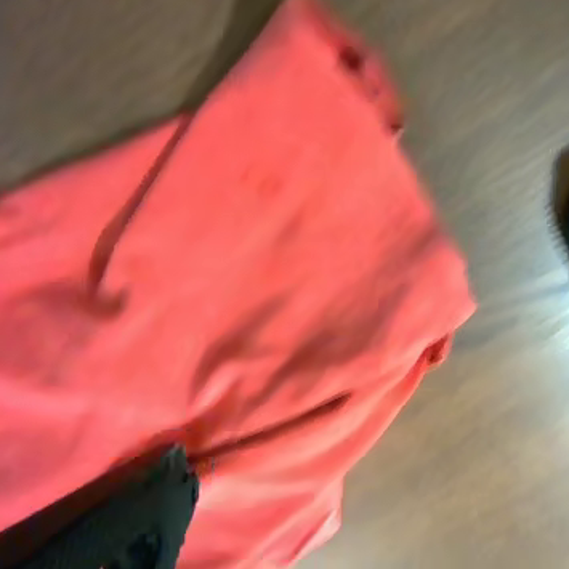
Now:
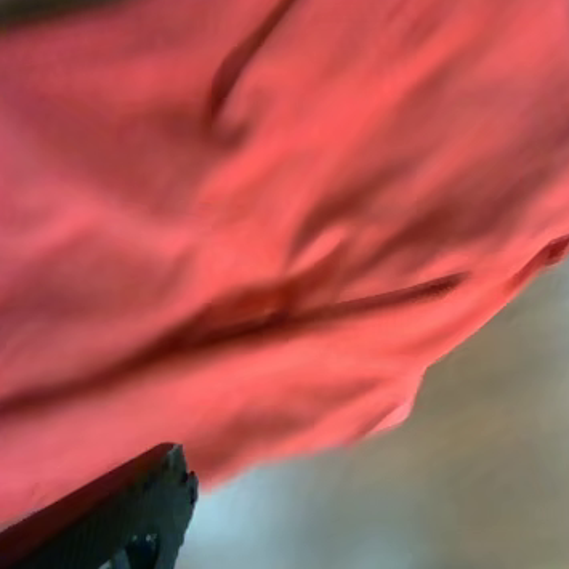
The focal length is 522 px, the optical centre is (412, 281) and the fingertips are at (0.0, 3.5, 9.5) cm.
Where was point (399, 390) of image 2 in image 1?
[320, 505]
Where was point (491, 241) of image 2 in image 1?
[370, 356]
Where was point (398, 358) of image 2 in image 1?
[310, 475]
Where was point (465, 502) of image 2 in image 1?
out of view
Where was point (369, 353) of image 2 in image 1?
[280, 476]
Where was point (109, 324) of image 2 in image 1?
[16, 496]
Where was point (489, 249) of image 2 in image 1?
[369, 364]
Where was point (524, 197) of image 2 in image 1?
[391, 313]
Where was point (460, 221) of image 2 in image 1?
[337, 344]
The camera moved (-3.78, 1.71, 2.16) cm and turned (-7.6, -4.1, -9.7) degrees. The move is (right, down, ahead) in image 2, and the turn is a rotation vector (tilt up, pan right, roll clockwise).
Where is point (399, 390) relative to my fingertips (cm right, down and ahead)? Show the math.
Match in image 1: (320, 505)
Lens distortion: small
Without the rotation = (320, 505) rotated by (7.6, 4.1, 9.7) degrees = (333, 411)
Disparity in x = 333 - 399 = -66 px
Pixels from centre = 333 - 412 = -79 px
Depth = (focal length · move right - pixels from centre · move ahead) / disparity = (522 · (-3.78) - (-79) · 2.16) / (-66) = (-1973.16 - (-170.64)) / (-66) = -1802.52 / (-66) = 27.3 cm
Right of the camera = (x - centre x) · depth / focal length = (399 - 412) · 27.3 / 522 = -0.7 cm
Down from the camera = (y - centre y) · depth / focal length = (390 - 281) · 27.3 / 522 = 5.7 cm
From the fingertips = (right, down, depth) - fingertips = (-0.7, 5.7, 27.3) - (0.0, 3.5, 9.5) = (-0.7, 2.2, 17.8) cm
Between the fingers? no
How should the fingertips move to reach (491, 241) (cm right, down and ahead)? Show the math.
Match in image 1: (370, 356)
Lens distortion: small
Without the rotation = (370, 356) rotated by (7.6, 4.1, 9.7) degrees = (401, 282)
Disparity in x = 401 - 491 = -90 px
Pixels from centre = 401 - 412 = -11 px
Depth = (focal length · move right - pixels from centre · move ahead) / disparity = (522 · (-3.78) - (-11) · 2.16) / (-90) = (-1973.16 - (-23.76)) / (-90) = -1949.4 / (-90) = 21.7 cm
Right of the camera = (x - centre x) · depth / focal length = (491 - 412) · 21.7 / 522 = 3.3 cm
Down from the camera = (y - centre y) · depth / focal length = (241 - 281) · 21.7 / 522 = -1.7 cm
From the fingertips = (right, down, depth) - fingertips = (3.3, -1.7, 21.7) - (0.0, 3.5, 9.5) = (3.3, -5.2, 12.2) cm
Between the fingers? no
